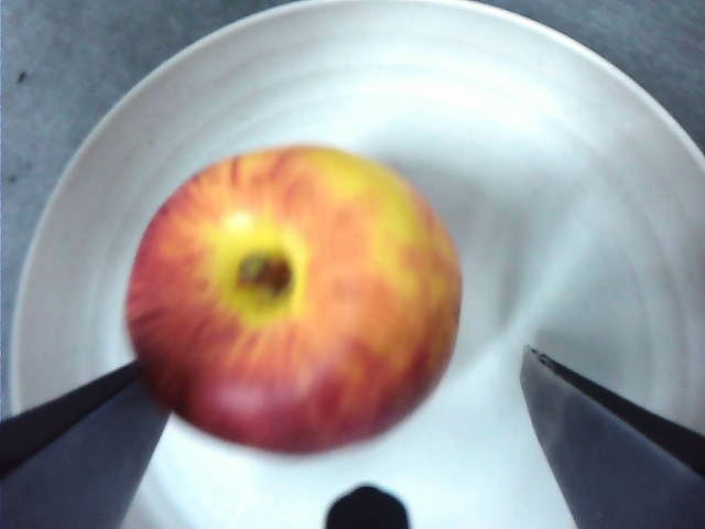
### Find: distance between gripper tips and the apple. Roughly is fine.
0.04 m

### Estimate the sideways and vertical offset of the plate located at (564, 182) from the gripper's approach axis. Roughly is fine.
0.06 m right; 0.04 m up

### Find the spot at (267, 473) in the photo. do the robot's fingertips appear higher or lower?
higher

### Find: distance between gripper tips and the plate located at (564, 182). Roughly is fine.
0.08 m

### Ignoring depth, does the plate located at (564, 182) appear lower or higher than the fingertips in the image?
higher

